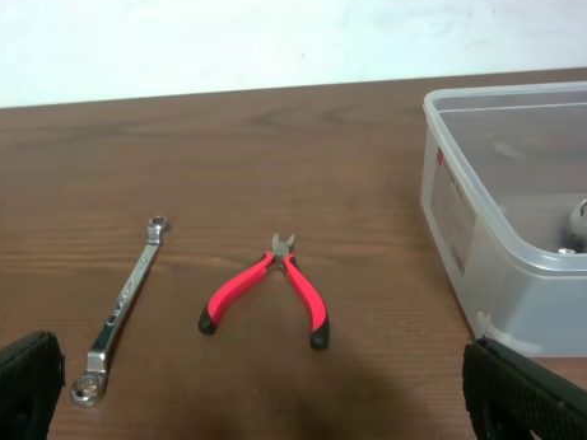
Gripper needs to go left or right to reach the container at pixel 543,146? Confirmed: right.
What's the forward offset of the container from the fingertips along the tool axis? Something like 26.3 cm.
Please state the horizontal and vertical adjustment that aligns the gripper's axis with the wrench at pixel 89,384. 10.8 cm to the left and 13.7 cm down to line up with the wrench at pixel 89,384.
Estimate how far the red pliers sits to the left or right of the gripper tips. My estimate is 1.1 cm to the right.
Robot self-check: advance 32 cm in gripper direction; still short of the red pliers? no
how far till the fingertips are even with the wrench at pixel 89,384 The wrench at pixel 89,384: 11.2 cm.
